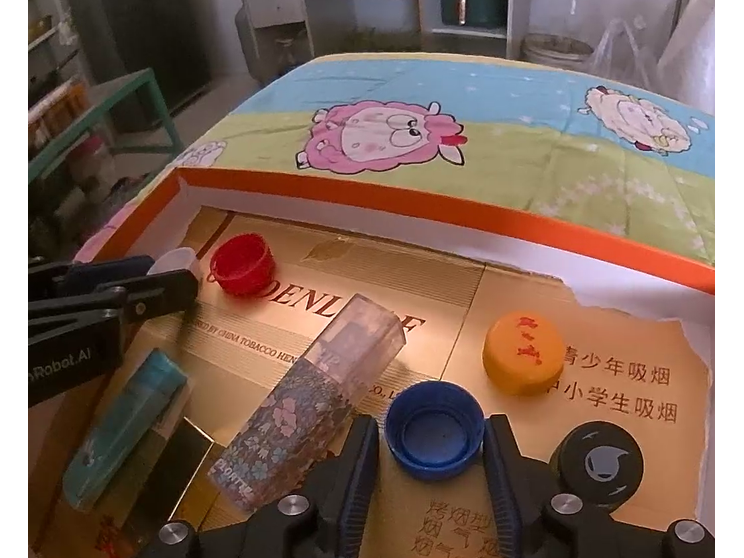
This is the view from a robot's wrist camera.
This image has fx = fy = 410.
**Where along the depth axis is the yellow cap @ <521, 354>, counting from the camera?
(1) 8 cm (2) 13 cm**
(2) 13 cm

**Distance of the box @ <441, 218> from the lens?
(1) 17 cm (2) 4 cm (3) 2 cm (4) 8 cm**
(1) 17 cm

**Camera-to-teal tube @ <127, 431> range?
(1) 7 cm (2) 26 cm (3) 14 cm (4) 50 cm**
(3) 14 cm

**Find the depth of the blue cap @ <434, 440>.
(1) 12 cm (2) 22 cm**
(1) 12 cm

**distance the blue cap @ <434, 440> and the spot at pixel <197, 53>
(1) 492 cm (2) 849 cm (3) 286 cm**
(3) 286 cm

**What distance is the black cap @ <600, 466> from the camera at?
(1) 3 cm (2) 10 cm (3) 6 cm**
(2) 10 cm

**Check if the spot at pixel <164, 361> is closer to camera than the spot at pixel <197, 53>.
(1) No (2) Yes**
(2) Yes

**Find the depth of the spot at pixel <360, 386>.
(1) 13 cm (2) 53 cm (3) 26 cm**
(1) 13 cm

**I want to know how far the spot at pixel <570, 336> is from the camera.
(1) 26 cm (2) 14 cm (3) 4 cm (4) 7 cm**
(2) 14 cm

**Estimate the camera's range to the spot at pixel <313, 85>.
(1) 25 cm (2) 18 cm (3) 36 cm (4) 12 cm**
(3) 36 cm

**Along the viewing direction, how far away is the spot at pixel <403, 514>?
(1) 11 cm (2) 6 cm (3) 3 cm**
(1) 11 cm

